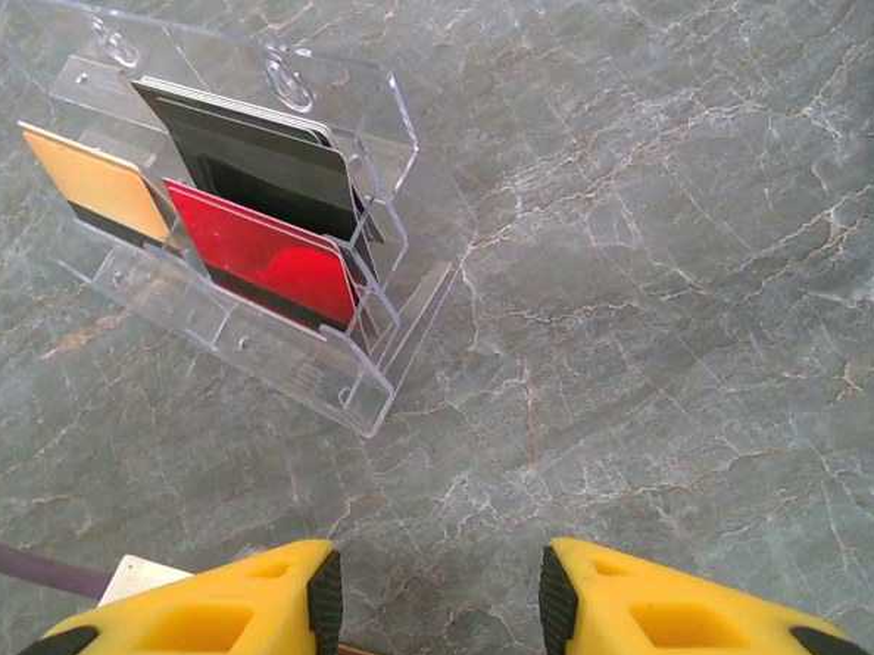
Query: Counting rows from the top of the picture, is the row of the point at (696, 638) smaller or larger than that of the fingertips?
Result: Larger.
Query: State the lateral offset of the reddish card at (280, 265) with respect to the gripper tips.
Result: Left by 5.7 centimetres.
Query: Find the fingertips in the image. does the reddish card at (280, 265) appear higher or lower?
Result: Higher.
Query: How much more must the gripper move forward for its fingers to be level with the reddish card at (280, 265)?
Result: 12.9 centimetres.
